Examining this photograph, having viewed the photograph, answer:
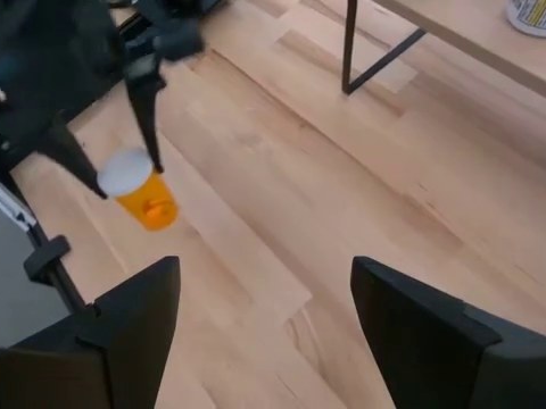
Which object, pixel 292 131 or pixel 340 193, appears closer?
pixel 340 193

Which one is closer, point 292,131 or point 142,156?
point 142,156

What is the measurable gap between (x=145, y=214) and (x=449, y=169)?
310 millimetres

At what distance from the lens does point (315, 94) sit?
1.524 ft

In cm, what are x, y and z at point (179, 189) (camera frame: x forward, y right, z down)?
(44.0, -11.5, -1.9)

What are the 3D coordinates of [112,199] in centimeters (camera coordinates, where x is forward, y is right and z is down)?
(44.8, -20.4, -0.7)

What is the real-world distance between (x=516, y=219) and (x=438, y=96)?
15.9 cm

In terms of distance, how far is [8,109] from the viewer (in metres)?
0.226

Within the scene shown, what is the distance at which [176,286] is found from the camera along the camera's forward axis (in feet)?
0.322

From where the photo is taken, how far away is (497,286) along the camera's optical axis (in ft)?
1.155

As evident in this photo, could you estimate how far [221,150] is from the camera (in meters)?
0.453

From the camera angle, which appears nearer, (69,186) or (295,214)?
(295,214)

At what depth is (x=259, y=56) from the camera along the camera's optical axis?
50.4 cm

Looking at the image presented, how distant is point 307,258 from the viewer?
1.264 feet

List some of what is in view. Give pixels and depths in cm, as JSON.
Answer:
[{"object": "orange medicine bottle", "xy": [142, 197], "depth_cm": 29.4}]

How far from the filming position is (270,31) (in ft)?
1.702

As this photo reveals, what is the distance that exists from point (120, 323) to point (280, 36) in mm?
515

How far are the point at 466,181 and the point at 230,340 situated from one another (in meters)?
0.287
